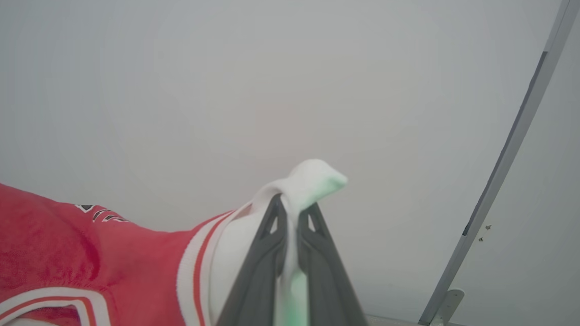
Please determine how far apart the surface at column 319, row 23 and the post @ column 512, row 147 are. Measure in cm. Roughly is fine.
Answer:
41 centimeters
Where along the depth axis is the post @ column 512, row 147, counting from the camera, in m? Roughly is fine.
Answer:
0.45 meters
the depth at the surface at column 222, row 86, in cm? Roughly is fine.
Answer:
49 centimeters
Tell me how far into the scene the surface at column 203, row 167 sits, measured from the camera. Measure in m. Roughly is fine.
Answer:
0.57 meters
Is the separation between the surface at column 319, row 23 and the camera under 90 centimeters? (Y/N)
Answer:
Y
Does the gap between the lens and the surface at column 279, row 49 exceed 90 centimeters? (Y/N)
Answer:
N
